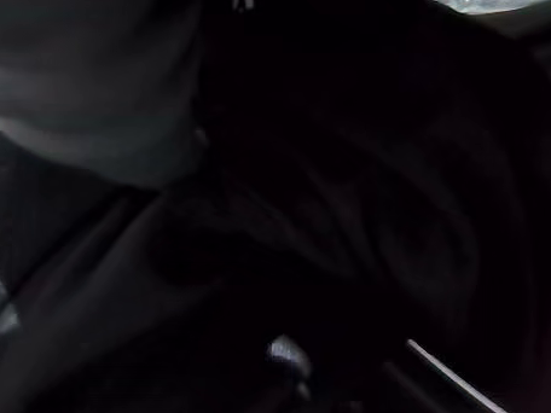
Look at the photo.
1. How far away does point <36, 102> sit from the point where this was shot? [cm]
6.5
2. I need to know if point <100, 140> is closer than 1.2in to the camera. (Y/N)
N
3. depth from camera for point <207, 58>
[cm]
9.2
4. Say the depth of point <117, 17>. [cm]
6.1
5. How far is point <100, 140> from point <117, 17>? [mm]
23
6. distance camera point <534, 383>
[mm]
145
